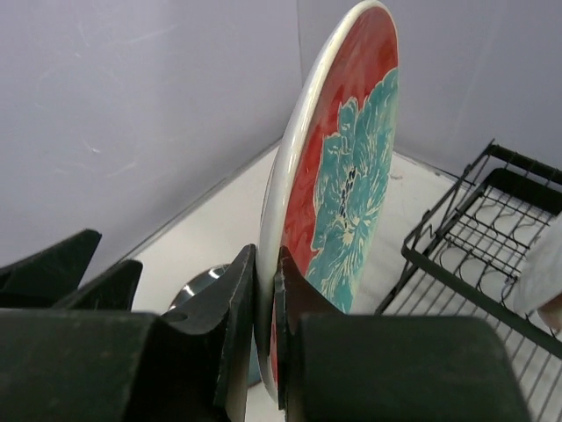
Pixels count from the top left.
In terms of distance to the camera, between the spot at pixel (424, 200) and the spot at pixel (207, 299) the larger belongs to the spot at pixel (424, 200).
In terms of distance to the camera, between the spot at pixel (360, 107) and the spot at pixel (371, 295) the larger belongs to the spot at pixel (371, 295).
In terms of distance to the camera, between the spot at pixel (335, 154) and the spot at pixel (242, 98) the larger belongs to the spot at pixel (242, 98).
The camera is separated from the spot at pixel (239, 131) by 0.787 m.
